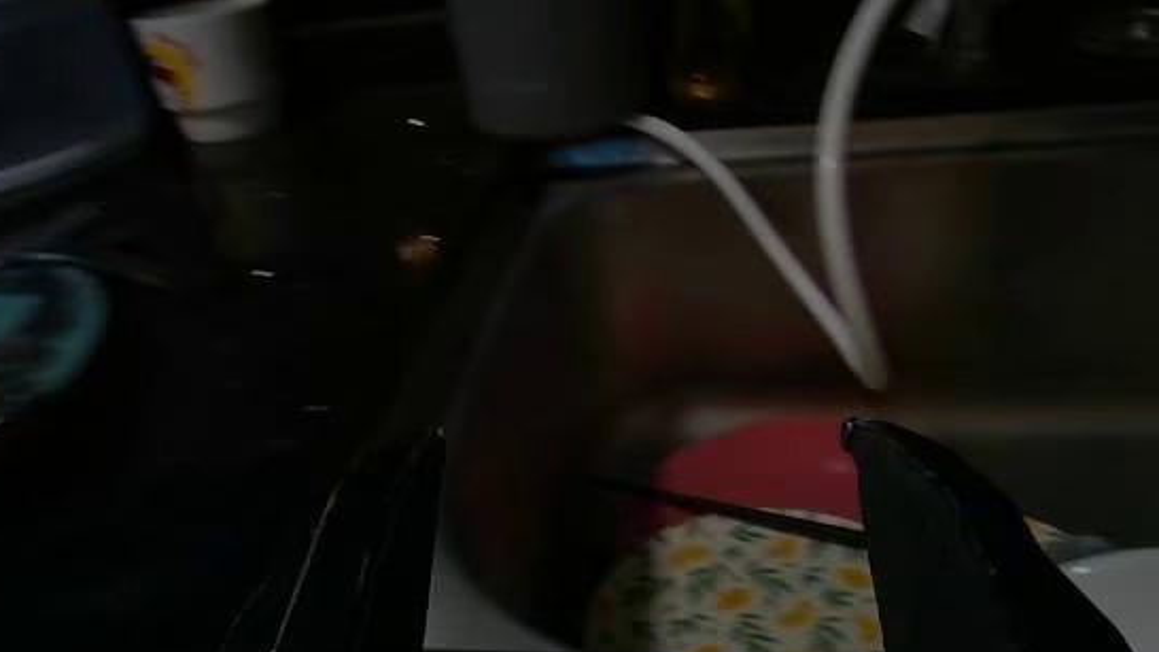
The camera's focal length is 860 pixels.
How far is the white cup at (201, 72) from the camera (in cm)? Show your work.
True size ≈ 7.7 cm
Edges: (153, 81), (272, 60)
Size in pixels = √((272 - 153)² + (81 - 60)²) = 121 px
Distance = focal length × true size / size in pixels = 860 × 7.7 / 121 = 54.7 cm
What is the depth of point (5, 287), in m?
0.34
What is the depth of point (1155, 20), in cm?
50.9
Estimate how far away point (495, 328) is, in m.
0.37
